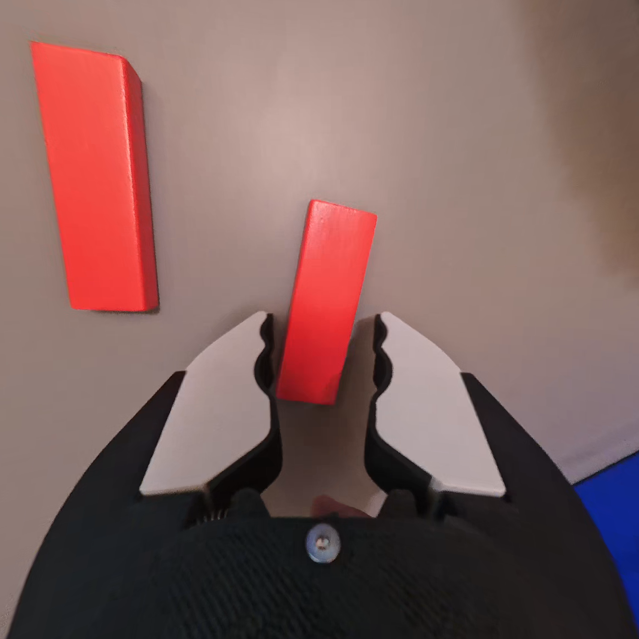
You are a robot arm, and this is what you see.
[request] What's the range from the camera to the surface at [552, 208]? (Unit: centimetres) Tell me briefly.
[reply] In this image, the depth of the surface at [552, 208] is roughly 15.5 centimetres.
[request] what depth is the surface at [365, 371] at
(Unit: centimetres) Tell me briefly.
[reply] The surface at [365, 371] has a depth from the camera of 16.1 centimetres.
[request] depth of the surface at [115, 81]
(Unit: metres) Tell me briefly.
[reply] Looking through the camera, the surface at [115, 81] is about 0.111 metres away.
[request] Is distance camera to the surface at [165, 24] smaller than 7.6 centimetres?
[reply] No
